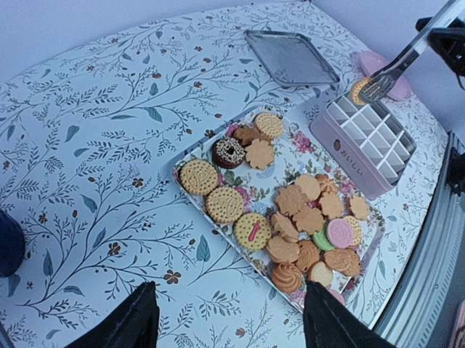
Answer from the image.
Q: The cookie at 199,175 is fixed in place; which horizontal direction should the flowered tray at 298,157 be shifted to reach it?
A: left
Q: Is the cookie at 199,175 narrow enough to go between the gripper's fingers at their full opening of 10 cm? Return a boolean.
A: true
